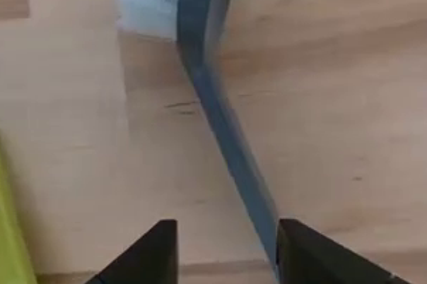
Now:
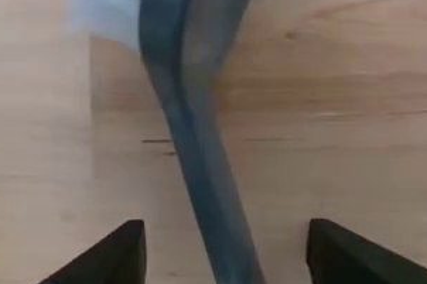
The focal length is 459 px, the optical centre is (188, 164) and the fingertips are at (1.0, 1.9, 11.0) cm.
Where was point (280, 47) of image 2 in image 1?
[257, 27]
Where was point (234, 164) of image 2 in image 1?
[238, 112]
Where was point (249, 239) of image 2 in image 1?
[257, 171]
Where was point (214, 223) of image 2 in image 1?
[234, 157]
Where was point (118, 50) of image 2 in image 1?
[147, 44]
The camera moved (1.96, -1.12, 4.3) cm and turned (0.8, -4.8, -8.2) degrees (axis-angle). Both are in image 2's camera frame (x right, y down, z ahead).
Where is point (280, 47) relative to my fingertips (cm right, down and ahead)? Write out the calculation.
In image 1: (257, 27)
Lens distortion: small
With the camera's turn undone = (257, 27) rotated by (-0.8, 4.8, 8.2) degrees = (315, 46)
Disparity in x = 315 - 280 = 35 px
Pixels from centre = 315 - 188 = 127 px
Depth = (focal length · move right - pixels from centre · move ahead) / disparity = (459 · 1.96 - 127 · 4.3) / 35 = (899.64 - 546.1) / 35 = 353.54 / 35 = 10.1 cm
Right of the camera = (x - centre x) · depth / focal length = (280 - 188) · 10.1 / 459 = 2.0 cm
Down from the camera = (y - centre y) · depth / focal length = (47 - 164) · 10.1 / 459 = -2.6 cm
From the fingertips = (right, down, depth) - fingertips = (2.0, -2.6, 10.1) - (1.0, 1.9, 11.0) = (1.0, -4.5, -0.9) cm
Between the fingers? no
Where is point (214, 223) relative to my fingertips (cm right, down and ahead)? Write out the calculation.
In image 1: (234, 157)
Lens distortion: small
With the camera's turn undone = (234, 157) rotated by (-0.8, 4.8, 8.2) degrees = (273, 173)
Disparity in x = 273 - 214 = 59 px
Pixels from centre = 273 - 188 = 85 px
Depth = (focal length · move right - pixels from centre · move ahead) / disparity = (459 · 1.96 - 85 · 4.3) / 59 = (899.64 - 365.5) / 59 = 534.14 / 59 = 9.1 cm
Right of the camera = (x - centre x) · depth / focal length = (214 - 188) · 9.1 / 459 = 0.5 cm
Down from the camera = (y - centre y) · depth / focal length = (223 - 164) · 9.1 / 459 = 1.2 cm
From the fingertips = (right, down, depth) - fingertips = (0.5, 1.2, 9.1) - (1.0, 1.9, 11.0) = (-0.5, -0.7, -1.9) cm
Between the fingers? maybe
